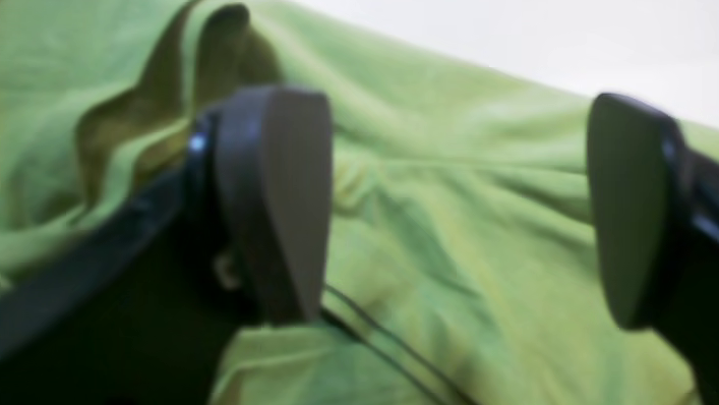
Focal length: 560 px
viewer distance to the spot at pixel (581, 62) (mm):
196
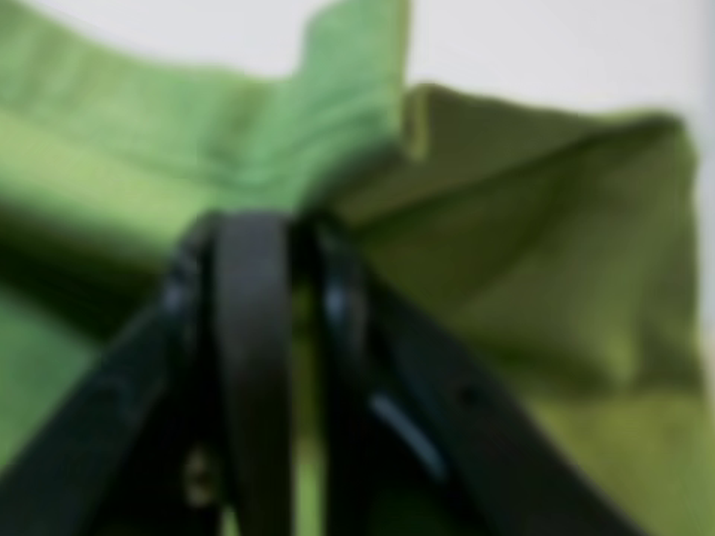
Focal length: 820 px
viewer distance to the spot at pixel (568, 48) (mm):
230
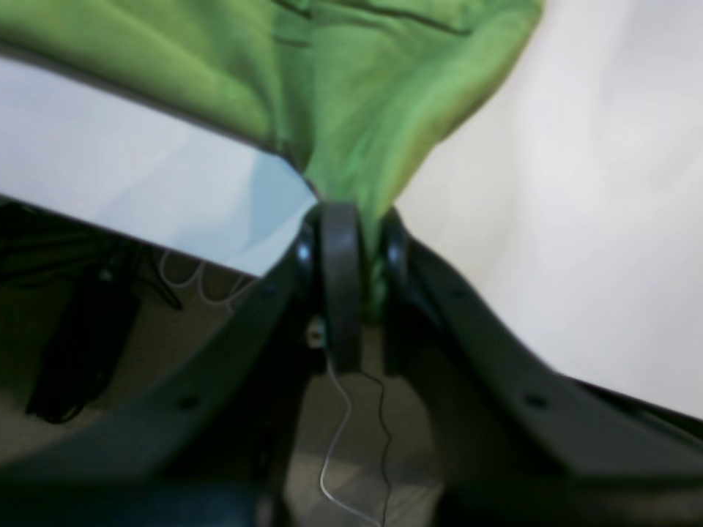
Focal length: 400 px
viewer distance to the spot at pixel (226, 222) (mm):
150
